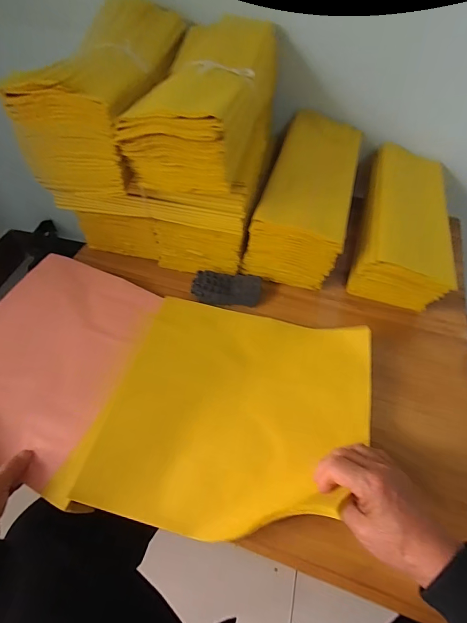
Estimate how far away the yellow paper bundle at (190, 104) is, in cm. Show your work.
Opposite edges: (219, 20), (219, 196)
Real span ≈ 26.5 cm
Span in the image = 196 - 20 = 176 px
Focal length ≈ 340 px
Depth = focal length · real span / span in the image = 340 · 26.5 / 176 = 51.2 cm
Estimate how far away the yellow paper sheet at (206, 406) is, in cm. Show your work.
Opposite edges: (82, 437), (370, 435)
Real span ≈ 36.2 cm
Span in the image = √((370 - 82)² + (437 - 435)²) = 288 px
Depth = focal length · real span / span in the image = 340 · 36.2 / 288 = 42.7 cm
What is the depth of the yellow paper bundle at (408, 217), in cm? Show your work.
Opposite edges: (401, 147), (402, 308)
Real span ≈ 28.7 cm
Span in the image = √((402 - 401)² + (308 - 147)²) = 161 px
Depth = focal length · real span / span in the image = 340 · 28.7 / 161 = 60.6 cm
